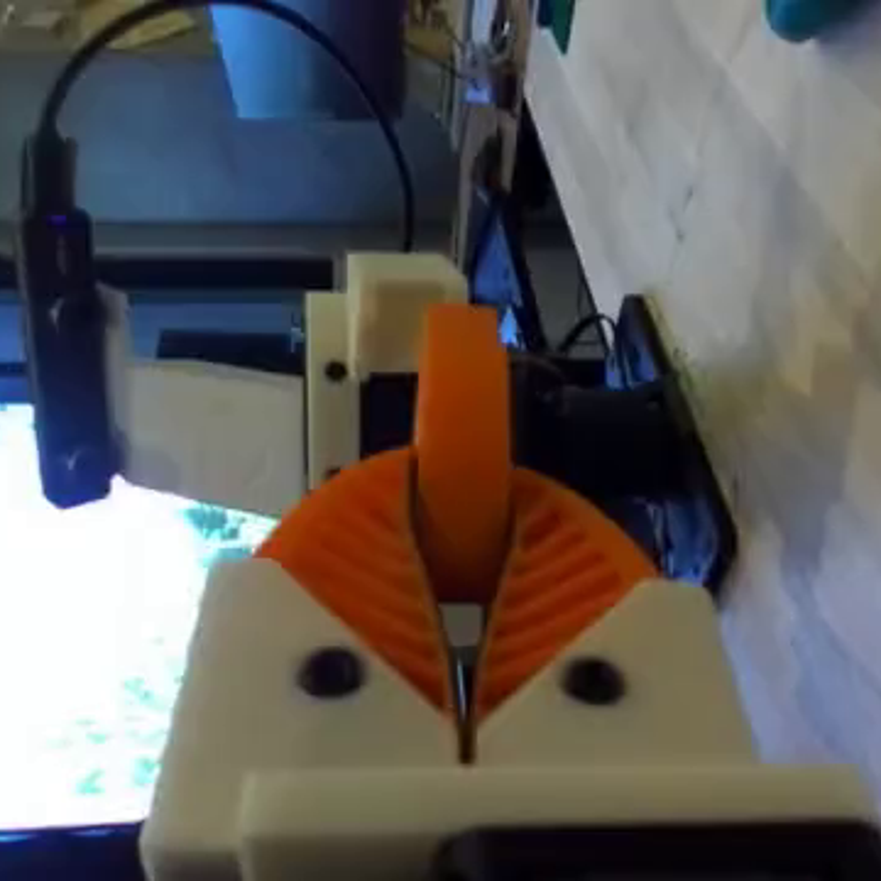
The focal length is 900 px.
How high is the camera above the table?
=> about 18.9 cm
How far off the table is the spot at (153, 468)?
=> about 26.5 cm
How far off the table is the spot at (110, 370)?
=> about 28.2 cm
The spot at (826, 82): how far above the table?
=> about 0.0 cm
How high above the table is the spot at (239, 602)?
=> about 20.3 cm
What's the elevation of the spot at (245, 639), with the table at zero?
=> about 20.2 cm
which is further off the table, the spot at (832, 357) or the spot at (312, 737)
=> the spot at (312, 737)
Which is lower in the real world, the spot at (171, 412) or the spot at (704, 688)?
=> the spot at (704, 688)
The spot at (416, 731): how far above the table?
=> about 18.0 cm
